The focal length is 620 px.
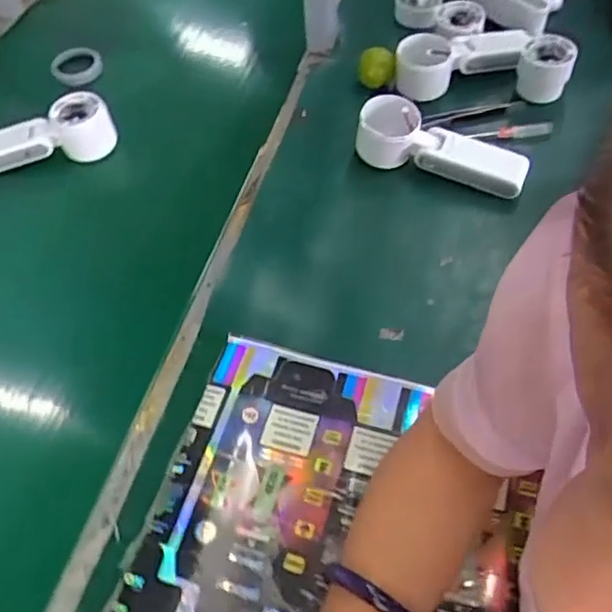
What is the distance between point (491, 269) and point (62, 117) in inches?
18.28

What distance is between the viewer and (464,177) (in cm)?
59.3

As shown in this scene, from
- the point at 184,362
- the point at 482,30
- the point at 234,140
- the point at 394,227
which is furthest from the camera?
the point at 234,140

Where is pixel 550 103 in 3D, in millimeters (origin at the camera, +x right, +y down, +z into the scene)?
(255, -211, 651)

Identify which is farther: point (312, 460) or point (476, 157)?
point (476, 157)

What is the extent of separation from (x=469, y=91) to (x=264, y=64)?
101.2cm

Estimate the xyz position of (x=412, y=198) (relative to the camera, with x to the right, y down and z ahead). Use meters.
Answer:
(0.102, -0.103, 0.597)

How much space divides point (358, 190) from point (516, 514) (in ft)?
1.090

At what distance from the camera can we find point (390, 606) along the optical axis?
363 mm

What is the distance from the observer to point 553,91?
0.643 metres

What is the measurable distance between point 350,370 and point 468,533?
0.160 m

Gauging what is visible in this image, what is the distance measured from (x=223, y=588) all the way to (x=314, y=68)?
0.542 meters

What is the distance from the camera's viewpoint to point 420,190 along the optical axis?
0.602m

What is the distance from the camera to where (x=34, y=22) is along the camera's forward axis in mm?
861

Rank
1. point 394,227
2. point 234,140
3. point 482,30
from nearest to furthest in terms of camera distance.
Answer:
point 394,227, point 482,30, point 234,140

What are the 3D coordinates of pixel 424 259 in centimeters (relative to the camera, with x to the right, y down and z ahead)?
(10.8, -4.2, 56.7)

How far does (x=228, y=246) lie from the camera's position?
1.943ft

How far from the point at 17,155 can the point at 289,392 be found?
39.7cm

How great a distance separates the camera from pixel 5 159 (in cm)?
65.7

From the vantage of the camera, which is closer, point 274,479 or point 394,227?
point 274,479

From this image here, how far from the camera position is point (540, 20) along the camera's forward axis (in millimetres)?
680

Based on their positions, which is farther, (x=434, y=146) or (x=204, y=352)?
(x=434, y=146)

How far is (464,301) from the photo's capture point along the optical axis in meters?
0.542
